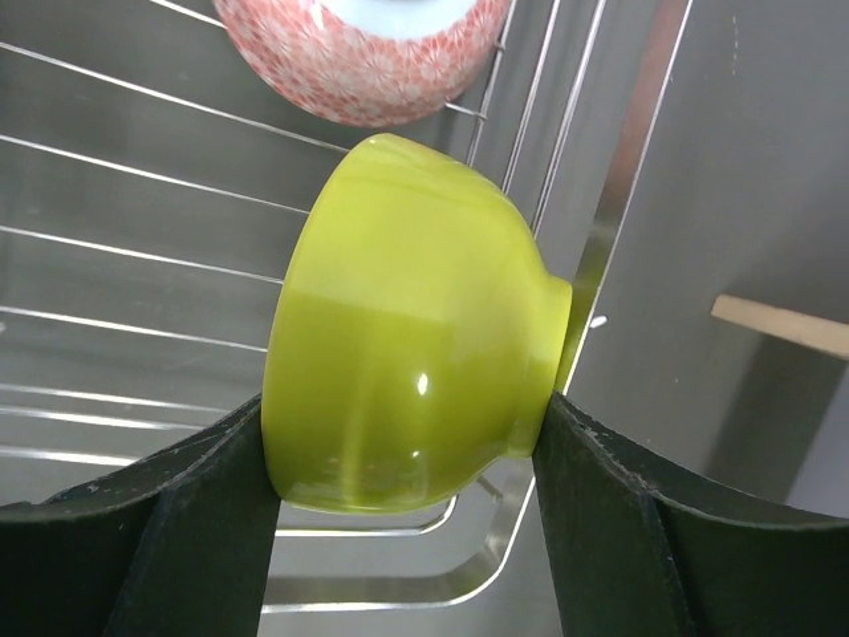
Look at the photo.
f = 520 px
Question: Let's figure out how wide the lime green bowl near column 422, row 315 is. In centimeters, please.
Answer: Around 6.4 cm, I'd say.

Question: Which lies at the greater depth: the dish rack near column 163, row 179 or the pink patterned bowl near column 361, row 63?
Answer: It would be the dish rack.

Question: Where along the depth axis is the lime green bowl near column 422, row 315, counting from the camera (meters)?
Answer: Looks like 0.107 m.

